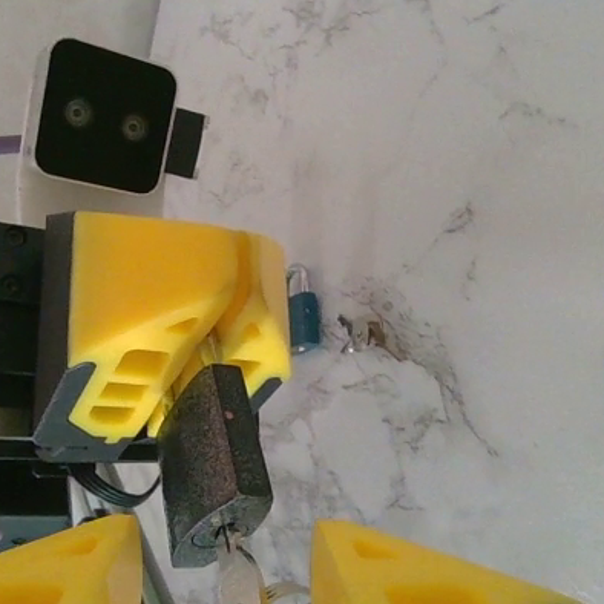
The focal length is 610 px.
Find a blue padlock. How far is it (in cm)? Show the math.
Position in the image: (302, 301)
Edge pixels: (301, 265), (306, 351)
Size in the image = sqrt((306 - 301)**2 + (351 - 265)**2) = 86 px
True size ~ 4.2 cm
Depth = focal length * true size / size in the image = 610 * 4.2 / 86 = 29.8 cm
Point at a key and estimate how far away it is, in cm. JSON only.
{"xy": [241, 578], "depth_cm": 10.3}
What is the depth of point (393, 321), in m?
0.23
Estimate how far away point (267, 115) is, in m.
0.35
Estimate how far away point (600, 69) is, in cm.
16.6
